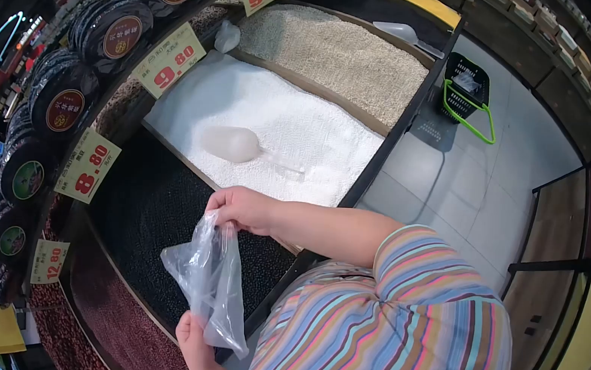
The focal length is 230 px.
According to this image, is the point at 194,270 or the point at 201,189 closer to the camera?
the point at 194,270

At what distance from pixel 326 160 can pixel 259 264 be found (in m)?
0.316

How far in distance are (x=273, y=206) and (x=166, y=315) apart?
49.6 cm

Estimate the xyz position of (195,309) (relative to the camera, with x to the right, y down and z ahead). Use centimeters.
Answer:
(-16.2, 19.6, 31.0)

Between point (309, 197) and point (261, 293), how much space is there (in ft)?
0.880

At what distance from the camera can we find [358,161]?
1.969 ft

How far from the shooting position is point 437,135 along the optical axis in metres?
1.460

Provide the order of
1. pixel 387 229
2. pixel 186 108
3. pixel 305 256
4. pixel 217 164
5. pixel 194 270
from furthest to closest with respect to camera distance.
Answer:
pixel 186 108
pixel 217 164
pixel 305 256
pixel 387 229
pixel 194 270

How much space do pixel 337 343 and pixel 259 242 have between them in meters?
0.389

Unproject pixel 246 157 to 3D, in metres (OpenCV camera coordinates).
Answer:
(-0.126, -0.073, 0.591)

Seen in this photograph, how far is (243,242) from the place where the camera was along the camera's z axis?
554 mm

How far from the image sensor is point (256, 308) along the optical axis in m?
0.510

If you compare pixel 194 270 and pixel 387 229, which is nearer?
pixel 194 270

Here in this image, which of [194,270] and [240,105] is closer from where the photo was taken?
[194,270]

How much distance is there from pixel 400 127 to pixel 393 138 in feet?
0.155

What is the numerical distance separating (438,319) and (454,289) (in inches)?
1.36

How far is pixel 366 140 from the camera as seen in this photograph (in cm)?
61.5

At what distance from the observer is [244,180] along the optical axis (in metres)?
0.585

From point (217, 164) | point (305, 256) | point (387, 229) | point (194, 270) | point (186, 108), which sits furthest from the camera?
point (186, 108)

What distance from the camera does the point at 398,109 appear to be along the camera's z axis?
24.35 inches

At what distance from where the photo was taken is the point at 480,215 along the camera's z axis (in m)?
1.214

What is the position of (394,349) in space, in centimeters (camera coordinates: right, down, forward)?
(8.4, 13.4, 14.4)

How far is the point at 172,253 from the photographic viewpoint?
0.985 ft
